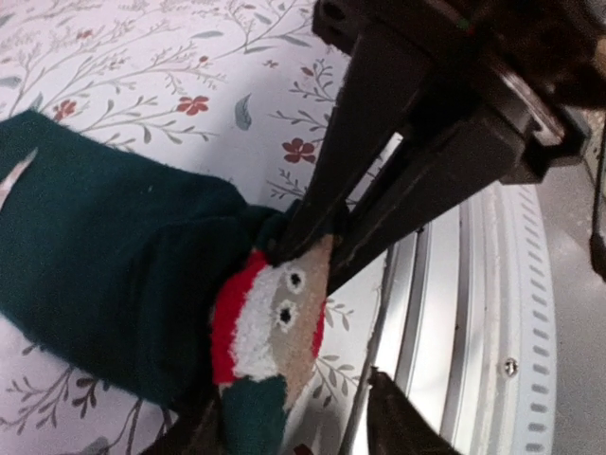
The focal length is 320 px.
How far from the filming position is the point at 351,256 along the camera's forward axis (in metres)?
0.093

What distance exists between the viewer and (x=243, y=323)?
7.7cm

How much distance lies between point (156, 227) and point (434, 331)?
125 mm

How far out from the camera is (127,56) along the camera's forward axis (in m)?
0.168

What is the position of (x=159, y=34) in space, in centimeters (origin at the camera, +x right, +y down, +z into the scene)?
(-10.0, -13.4, 18.8)

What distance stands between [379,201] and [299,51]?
0.179 metres

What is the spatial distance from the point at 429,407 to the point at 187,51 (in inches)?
9.44

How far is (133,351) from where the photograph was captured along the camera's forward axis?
0.294ft

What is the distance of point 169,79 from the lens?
166mm

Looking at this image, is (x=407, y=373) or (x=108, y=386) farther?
(x=407, y=373)

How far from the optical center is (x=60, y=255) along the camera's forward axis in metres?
0.097

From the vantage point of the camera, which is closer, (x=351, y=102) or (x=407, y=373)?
(x=351, y=102)

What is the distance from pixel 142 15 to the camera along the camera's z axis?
198 mm

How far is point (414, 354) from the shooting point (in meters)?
0.123

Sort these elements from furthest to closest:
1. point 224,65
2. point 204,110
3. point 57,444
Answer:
point 224,65, point 204,110, point 57,444

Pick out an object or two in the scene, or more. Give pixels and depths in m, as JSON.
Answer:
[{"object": "metal rail", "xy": [445, 313], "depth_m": 0.138}]

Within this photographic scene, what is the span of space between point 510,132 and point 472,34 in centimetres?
2.8

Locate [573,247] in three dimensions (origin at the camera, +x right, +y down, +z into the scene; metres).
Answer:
(0.227, 0.020, 0.202)
